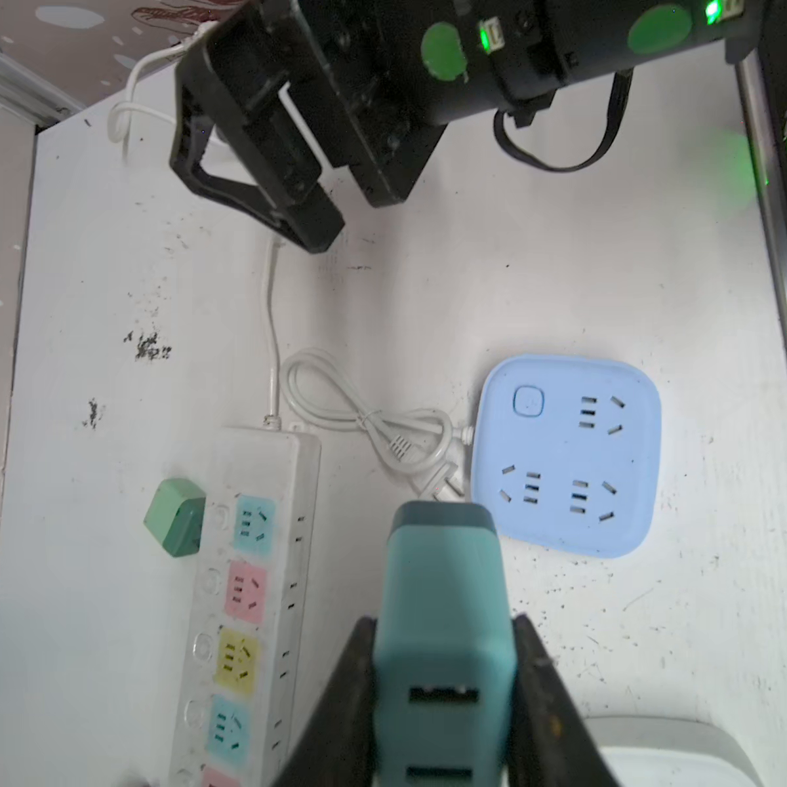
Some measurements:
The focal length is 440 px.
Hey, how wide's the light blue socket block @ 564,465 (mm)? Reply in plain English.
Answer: roughly 97 mm
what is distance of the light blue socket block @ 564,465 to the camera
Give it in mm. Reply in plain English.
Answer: It's about 238 mm away.
